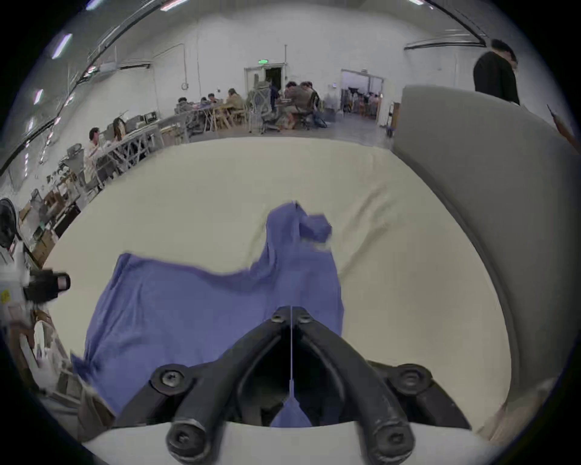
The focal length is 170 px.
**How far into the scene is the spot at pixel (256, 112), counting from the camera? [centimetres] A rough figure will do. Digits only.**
296

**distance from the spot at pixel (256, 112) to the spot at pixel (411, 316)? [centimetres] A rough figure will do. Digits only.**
391

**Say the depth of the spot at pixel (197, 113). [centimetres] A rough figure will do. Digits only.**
347

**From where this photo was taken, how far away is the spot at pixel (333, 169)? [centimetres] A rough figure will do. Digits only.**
67

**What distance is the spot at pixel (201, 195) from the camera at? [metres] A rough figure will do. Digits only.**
0.53

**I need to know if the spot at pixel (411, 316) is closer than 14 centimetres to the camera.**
No.

